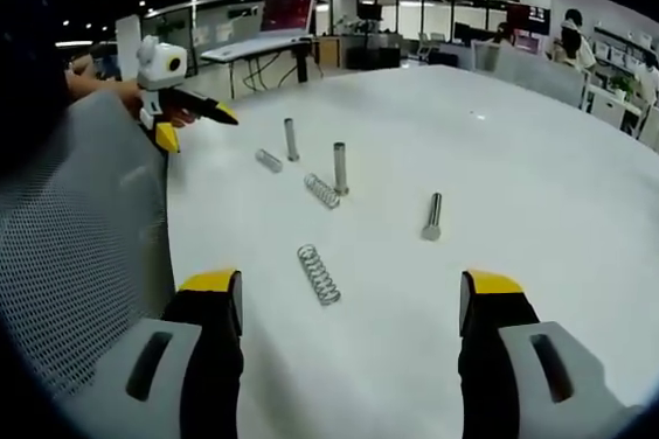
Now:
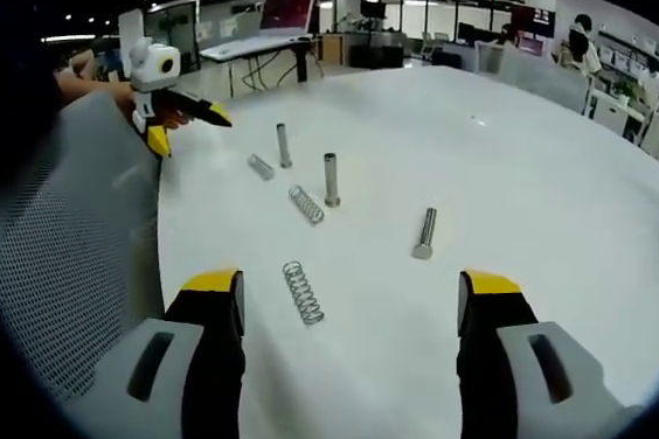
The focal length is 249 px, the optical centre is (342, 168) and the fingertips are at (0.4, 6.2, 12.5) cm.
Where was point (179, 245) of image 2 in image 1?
[189, 240]
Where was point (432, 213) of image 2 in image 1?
[438, 197]
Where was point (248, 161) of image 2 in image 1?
[256, 156]
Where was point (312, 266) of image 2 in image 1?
[326, 251]
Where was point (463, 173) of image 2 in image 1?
[464, 163]
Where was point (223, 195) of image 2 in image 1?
[232, 189]
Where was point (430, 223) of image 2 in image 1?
[436, 206]
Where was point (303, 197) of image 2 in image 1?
[318, 185]
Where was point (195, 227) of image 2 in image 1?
[206, 220]
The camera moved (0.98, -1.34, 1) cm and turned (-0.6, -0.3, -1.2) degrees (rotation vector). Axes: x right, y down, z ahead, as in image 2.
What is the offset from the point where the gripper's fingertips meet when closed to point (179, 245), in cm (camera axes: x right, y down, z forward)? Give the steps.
In image 1: (189, 240)
Lens distortion: too large to triangulate
Estimated depth ≈ 20.3 cm
Right of the camera ≈ -16.5 cm
Down from the camera ≈ 7.8 cm
From the fingertips = (right, down, depth) - fingertips = (-16.5, 7.8, 20.3) - (0.4, 6.2, 12.5) = (-16.9, 1.6, 7.8) cm
Between the fingers? no
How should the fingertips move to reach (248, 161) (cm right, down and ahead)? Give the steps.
In image 1: (256, 156)
Lens distortion: small
With the camera's turn undone = (256, 156) rotated by (0.6, 0.3, 1.2) degrees = (258, 152)
Disparity in x = 258 - 248 = 10 px
Pixels from centre = 258 - 342 = -84 px
Depth = (focal length × move right - pixels from centre × move ahead) / disparity = (249 × 0.98 - (-84) × 1) / 10 = (244.02 - (-84)) / 10 = 328.02 / 10 = 32.8 cm
Right of the camera ≈ -13.1 cm
Down from the camera ≈ -0.9 cm
From the fingertips = (right, down, depth) - fingertips = (-13.1, -0.9, 32.8) - (0.4, 6.2, 12.5) = (-13.5, -7.1, 20.3) cm
Between the fingers? no
